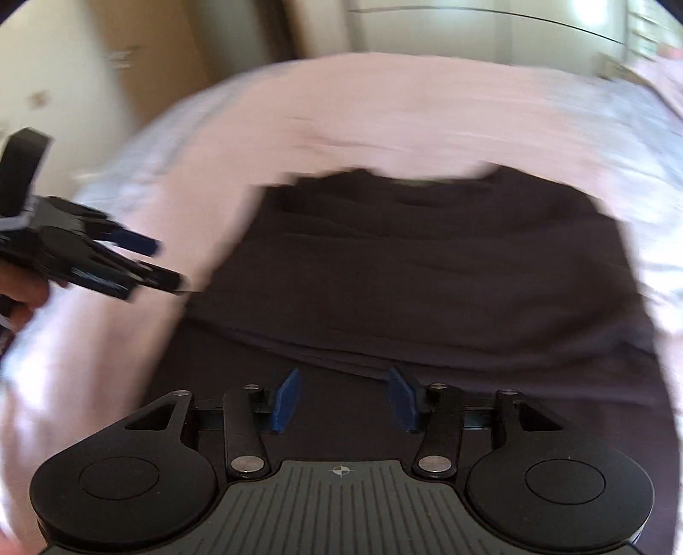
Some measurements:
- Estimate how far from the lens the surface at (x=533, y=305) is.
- 207 millimeters
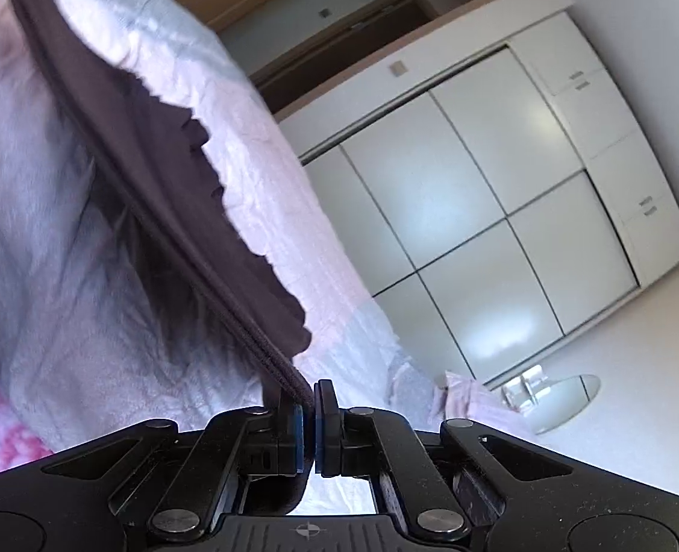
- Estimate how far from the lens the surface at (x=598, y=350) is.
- 2136 millimeters
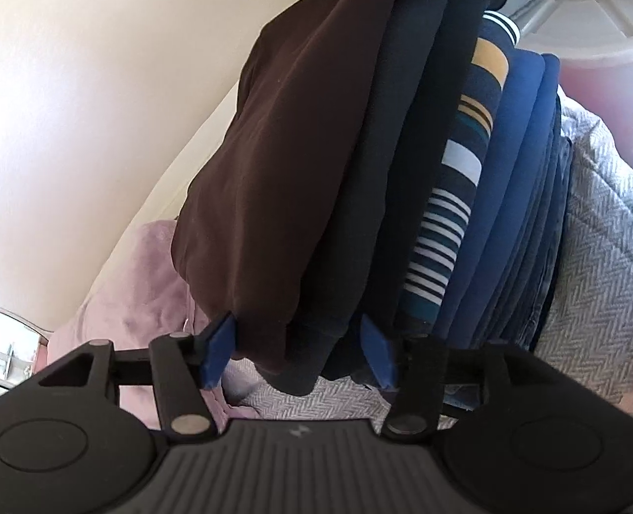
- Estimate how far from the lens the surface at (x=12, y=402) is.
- 53 millimeters
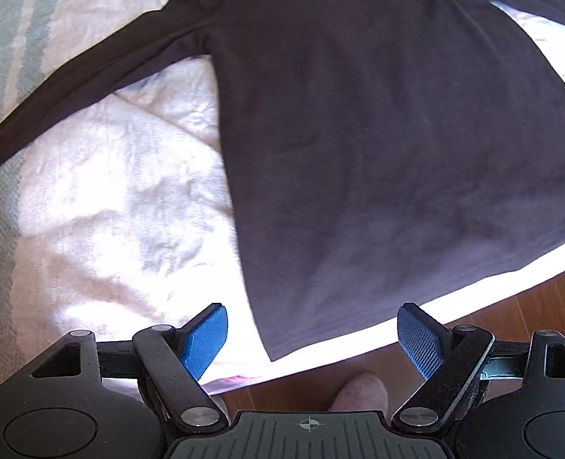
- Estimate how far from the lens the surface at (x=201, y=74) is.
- 447 millimeters
